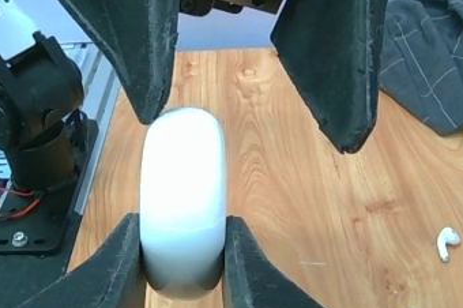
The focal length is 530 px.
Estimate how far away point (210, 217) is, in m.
0.117
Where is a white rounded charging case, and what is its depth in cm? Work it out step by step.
Location: (183, 194)
Endpoints: (183, 108), (183, 297)
Span in pixels = 297 - 108 = 189 px
Actual span ≈ 4.5 cm
Depth = focal length * actual span / span in pixels = 530 * 4.5 / 189 = 12.6 cm
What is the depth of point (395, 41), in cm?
63.8
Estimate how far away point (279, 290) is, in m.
0.092
